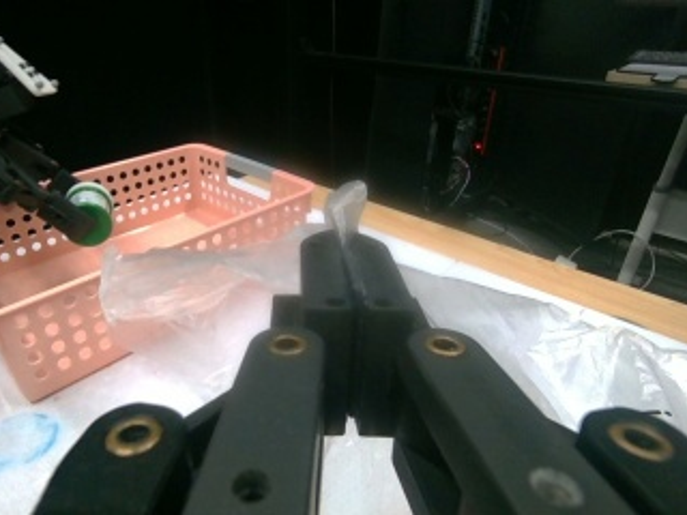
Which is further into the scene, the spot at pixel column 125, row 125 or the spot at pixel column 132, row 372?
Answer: the spot at pixel column 125, row 125
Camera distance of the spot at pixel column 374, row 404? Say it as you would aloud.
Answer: nine centimetres
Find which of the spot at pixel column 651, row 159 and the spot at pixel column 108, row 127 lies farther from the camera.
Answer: the spot at pixel column 651, row 159
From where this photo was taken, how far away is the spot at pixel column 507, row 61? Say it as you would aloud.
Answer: one hundred eighty-four centimetres
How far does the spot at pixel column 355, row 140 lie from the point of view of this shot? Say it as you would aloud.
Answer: one hundred forty-three centimetres
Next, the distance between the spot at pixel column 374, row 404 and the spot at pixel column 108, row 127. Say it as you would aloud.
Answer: one hundred twenty-six centimetres
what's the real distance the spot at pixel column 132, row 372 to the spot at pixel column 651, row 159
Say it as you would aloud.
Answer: one hundred sixty-two centimetres
